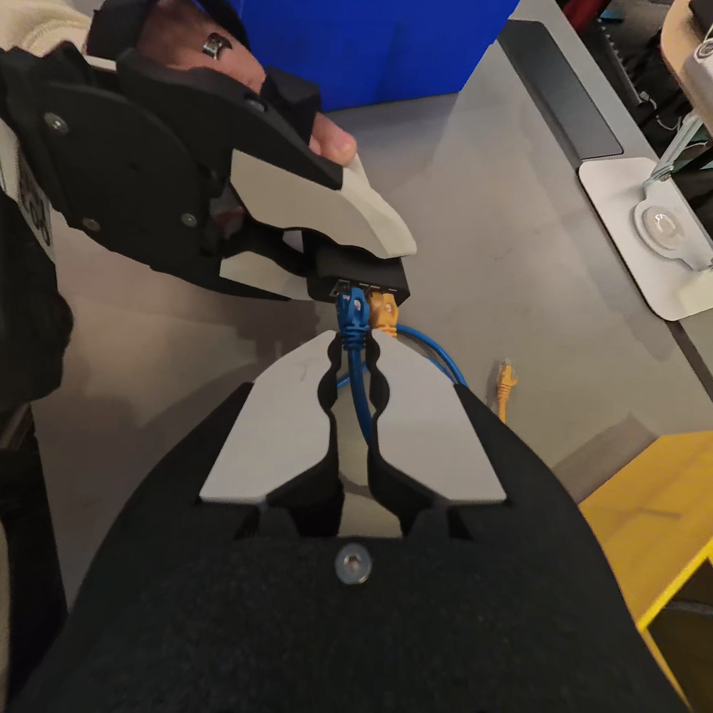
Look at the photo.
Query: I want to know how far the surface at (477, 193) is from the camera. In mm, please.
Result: Roughly 333 millimetres from the viewpoint.
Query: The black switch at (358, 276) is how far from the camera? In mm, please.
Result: 140 millimetres or so.
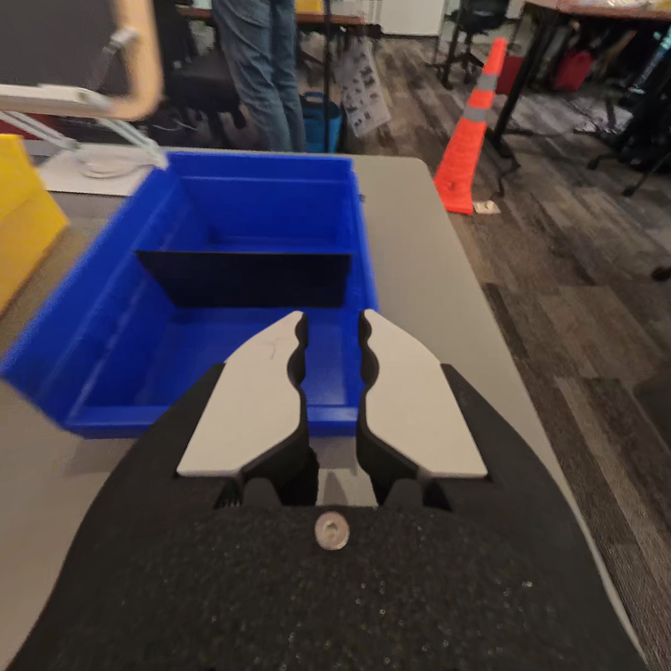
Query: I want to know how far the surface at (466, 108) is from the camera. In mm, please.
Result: Roughly 1414 millimetres from the viewpoint.
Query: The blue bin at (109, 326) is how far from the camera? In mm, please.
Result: 222 millimetres or so.
